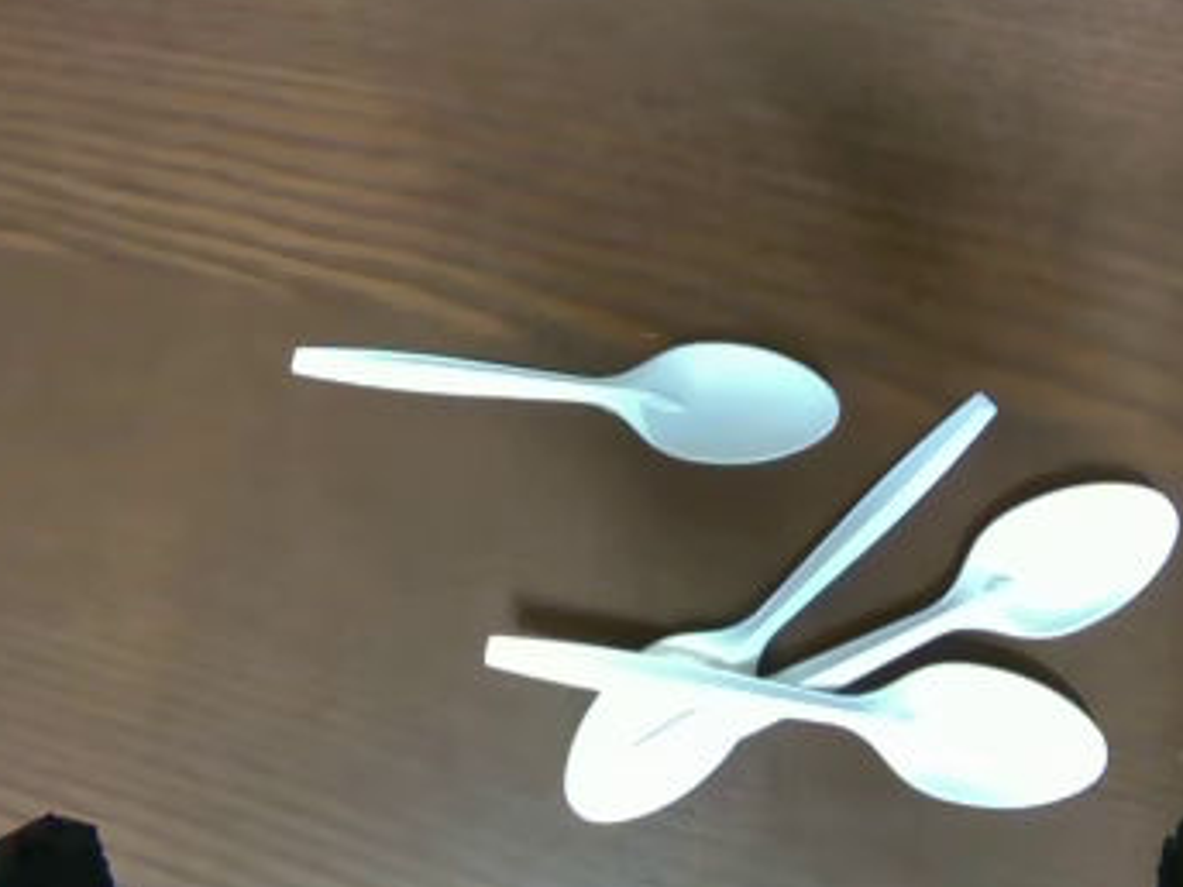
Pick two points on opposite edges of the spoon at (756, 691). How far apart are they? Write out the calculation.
Physical size ≈ 17.3 cm
Endpoints: (491, 639), (1105, 761)
Size in pixels = √((1105 − 491)² + (761 − 639)²) = 626 px
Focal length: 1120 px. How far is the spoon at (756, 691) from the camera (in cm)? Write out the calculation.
Depth = focal length × physical size ÷ size in pixels = 1120 × 17.3 ÷ 626 = 31.0 cm
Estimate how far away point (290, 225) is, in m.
0.363
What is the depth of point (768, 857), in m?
0.308
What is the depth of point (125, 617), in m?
0.336
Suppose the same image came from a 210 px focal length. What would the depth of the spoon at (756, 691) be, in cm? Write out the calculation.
Depth = focal length × physical size ÷ size in pixels = 210 × 17.3 ÷ 626 = 5.8 cm
